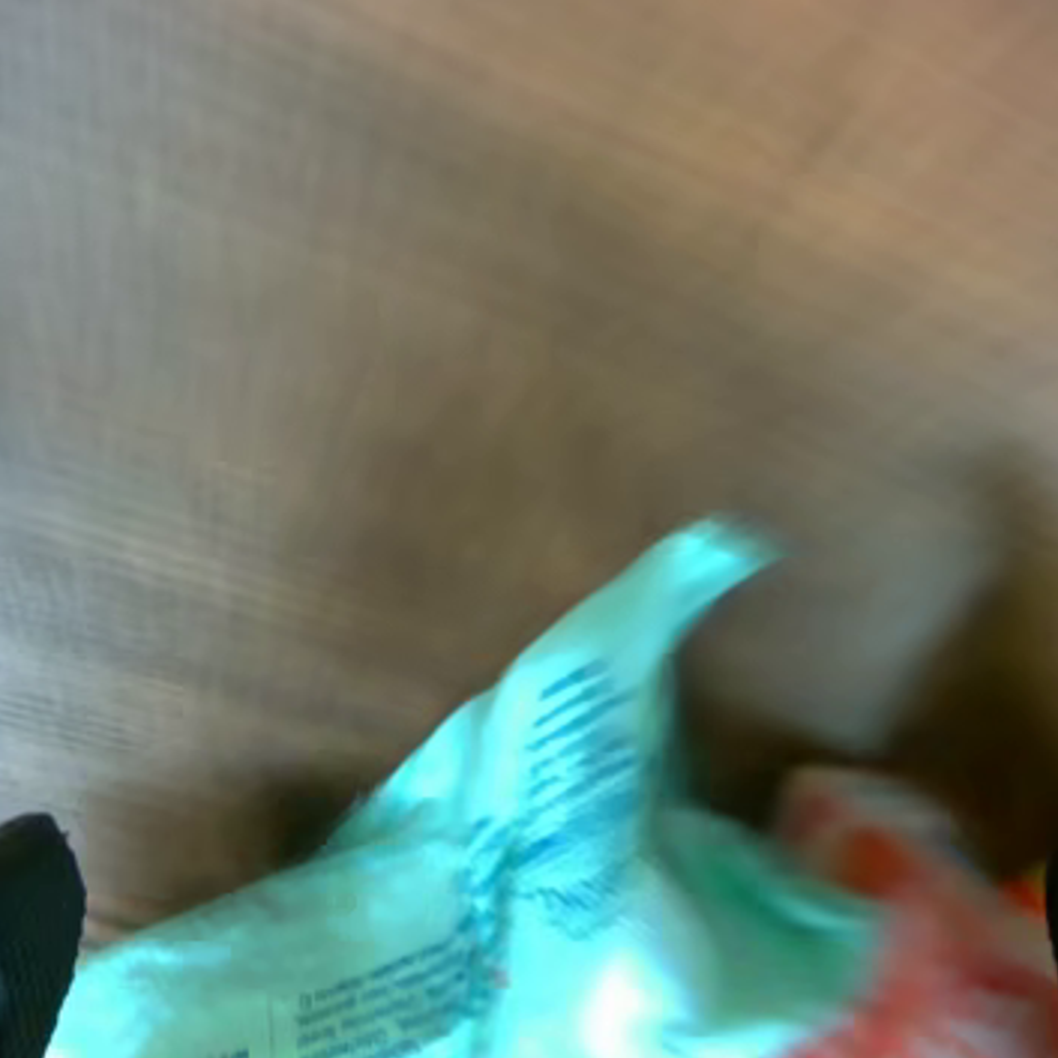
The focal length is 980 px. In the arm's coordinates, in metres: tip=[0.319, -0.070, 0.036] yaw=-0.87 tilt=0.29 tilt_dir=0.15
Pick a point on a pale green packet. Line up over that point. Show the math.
Pale green packet: pixel (529, 912)
Spot straight below the gripper: (540, 792)
Gap right in the picture ≈ -0.002 m
Gap up in the picture ≈ -0.013 m
Picture right, in the arm's axes = (cos(yaw), sin(yaw)) = (cos(-0.87), sin(-0.87)) = (0.645, -0.764)
Picture up, in the arm's axes = (-sin(yaw), cos(yaw)) = (0.764, 0.645)
Move = gap right × picture right + gap up × picture up = -0.002 × (0.645, -0.764) + (-0.013) × (0.764, 0.645) = (-0.011, -0.007) m
New position = tip + move = (0.319, -0.070) + (-0.011, -0.007) = (0.308, -0.077) m
Distance to move = √((-0.011)² + (-0.007)²) = 0.013 m
Already lined up (within 0.02 m)? 0.013 < 0.02, so yes
